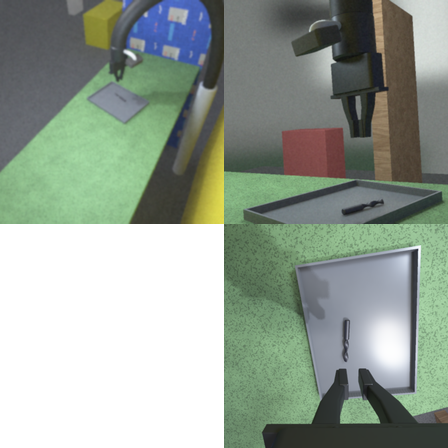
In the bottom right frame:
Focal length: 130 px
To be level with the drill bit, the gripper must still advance 102mm.
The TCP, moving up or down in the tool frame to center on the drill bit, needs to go 10mm up.
